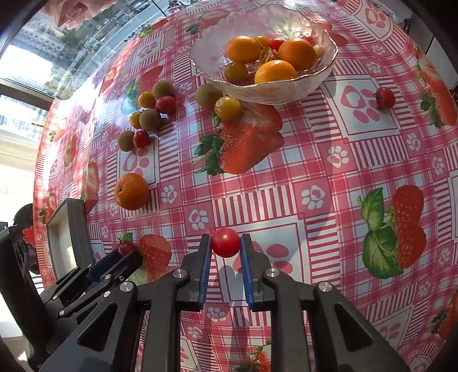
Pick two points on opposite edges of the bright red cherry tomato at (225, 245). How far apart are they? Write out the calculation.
Physical size ≈ 2.1 cm
Edge pixels: (225, 227), (225, 258)
Apparent size = 258 - 227 = 31 px
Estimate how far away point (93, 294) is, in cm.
9.4
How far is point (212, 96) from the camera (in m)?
0.143
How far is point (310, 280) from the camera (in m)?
0.117
